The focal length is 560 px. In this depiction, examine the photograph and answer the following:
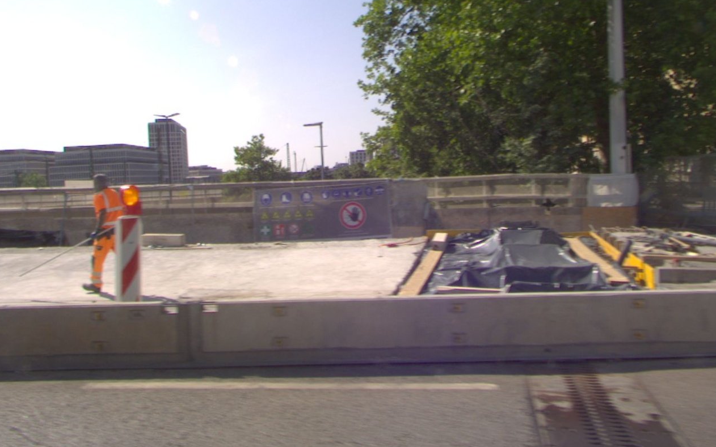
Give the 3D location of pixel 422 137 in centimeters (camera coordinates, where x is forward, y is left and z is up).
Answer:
(1845, -214, 275)

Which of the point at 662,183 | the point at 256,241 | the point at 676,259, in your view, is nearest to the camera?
the point at 676,259

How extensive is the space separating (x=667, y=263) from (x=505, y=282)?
3246mm

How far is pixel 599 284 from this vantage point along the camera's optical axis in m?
7.65

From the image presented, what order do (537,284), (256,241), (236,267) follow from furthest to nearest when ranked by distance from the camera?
(256,241)
(236,267)
(537,284)

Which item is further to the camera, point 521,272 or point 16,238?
point 16,238

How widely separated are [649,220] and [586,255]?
8.53 meters

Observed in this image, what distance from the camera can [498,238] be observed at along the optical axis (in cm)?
1117

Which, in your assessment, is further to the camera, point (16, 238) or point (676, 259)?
point (16, 238)

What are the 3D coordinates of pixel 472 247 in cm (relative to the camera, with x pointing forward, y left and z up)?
(1166, -237, -47)

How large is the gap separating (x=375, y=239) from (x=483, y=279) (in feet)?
16.5

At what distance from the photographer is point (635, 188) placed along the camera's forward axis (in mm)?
14262

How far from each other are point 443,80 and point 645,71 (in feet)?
20.2

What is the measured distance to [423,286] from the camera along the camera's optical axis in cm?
838

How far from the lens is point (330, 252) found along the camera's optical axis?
11466mm

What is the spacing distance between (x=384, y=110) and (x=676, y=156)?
9.19 meters

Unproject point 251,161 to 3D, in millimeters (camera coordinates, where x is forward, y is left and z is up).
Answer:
(54276, 10478, 5908)

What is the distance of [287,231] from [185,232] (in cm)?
266

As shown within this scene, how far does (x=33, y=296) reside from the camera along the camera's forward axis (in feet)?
27.5

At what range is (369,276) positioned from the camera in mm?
9180

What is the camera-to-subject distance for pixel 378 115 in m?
20.0

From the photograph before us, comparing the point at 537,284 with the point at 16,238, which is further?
the point at 16,238

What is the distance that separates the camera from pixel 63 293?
27.8 feet
